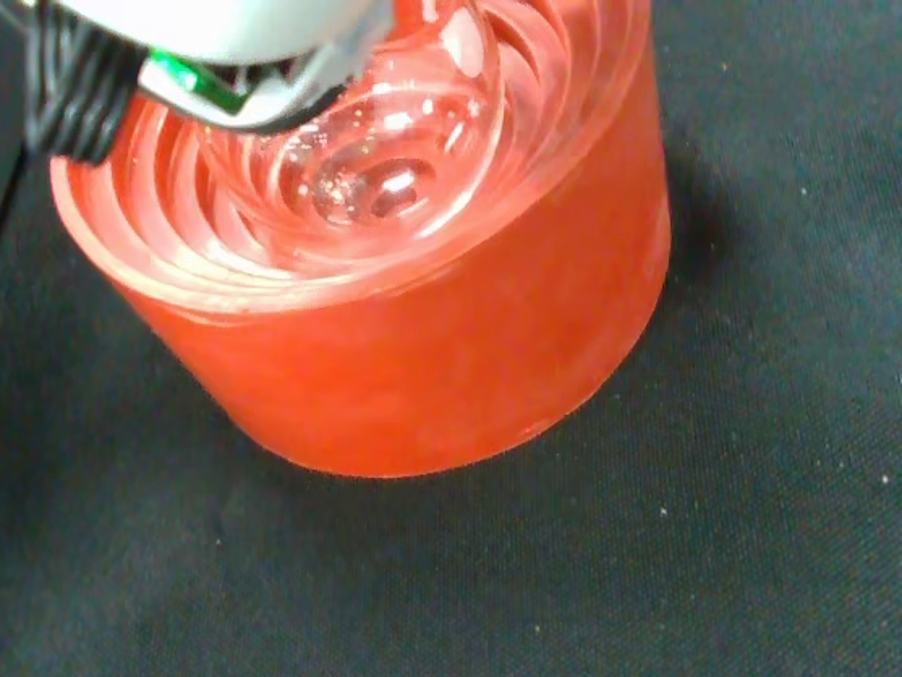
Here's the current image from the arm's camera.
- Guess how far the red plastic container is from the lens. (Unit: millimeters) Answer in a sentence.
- The z-distance from the camera to the red plastic container is 137 millimetres.
